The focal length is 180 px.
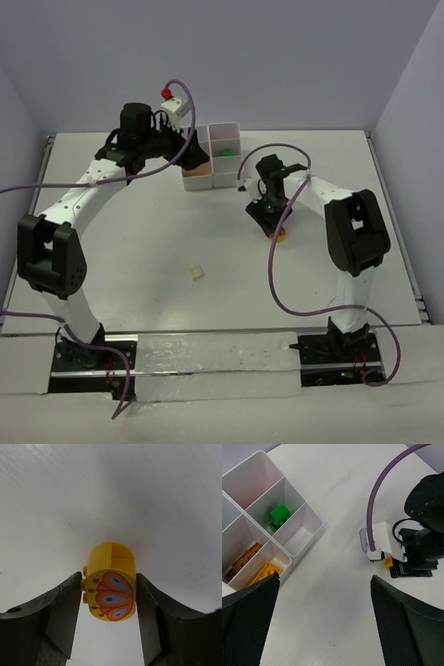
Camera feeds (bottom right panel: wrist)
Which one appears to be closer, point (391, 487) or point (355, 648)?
point (355, 648)

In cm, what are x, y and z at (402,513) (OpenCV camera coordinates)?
(18.9, -11.2, 49.6)

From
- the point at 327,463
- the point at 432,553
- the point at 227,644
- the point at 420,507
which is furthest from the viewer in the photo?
the point at 327,463

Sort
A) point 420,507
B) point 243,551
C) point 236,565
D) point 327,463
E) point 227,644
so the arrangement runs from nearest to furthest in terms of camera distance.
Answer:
1. point 227,644
2. point 420,507
3. point 236,565
4. point 243,551
5. point 327,463

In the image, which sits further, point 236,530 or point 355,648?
point 355,648

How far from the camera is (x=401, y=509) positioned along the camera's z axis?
1.639 feet

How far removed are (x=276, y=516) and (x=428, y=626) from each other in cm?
31.4

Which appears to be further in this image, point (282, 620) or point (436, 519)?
point (282, 620)

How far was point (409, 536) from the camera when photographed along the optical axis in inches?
12.40

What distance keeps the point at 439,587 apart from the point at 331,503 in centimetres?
34.1

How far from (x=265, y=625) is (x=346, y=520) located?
0.359 m

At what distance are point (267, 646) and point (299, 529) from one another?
0.789 ft

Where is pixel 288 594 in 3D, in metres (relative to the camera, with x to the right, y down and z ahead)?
(-0.088, 0.078, 0.361)

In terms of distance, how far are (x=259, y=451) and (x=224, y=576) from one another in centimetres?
22.5

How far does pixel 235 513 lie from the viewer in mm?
283

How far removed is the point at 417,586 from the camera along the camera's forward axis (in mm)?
440

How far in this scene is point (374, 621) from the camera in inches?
15.25

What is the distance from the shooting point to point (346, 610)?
14.95 inches

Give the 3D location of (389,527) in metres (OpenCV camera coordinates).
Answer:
(0.088, -0.044, 0.285)

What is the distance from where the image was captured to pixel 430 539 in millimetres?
269

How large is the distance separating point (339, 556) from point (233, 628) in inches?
13.28

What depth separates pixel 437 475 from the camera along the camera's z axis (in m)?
0.211

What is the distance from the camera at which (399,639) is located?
3.39 inches
